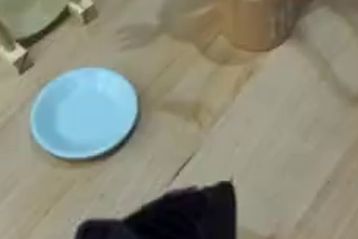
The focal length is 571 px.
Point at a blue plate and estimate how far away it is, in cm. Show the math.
Position in the image: (87, 114)
Edge pixels: (30, 114), (138, 114)
Span in pixels = 138 − 30 = 108 px
True span ≈ 8.1 cm
Depth = focal length × true span ÷ span in pixels = 571 × 8.1 ÷ 108 = 42.8 cm
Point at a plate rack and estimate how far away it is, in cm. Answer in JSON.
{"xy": [11, 50], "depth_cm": 44.5}
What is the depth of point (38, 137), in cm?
41.2
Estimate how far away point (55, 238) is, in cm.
38.6
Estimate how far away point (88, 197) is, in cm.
40.0
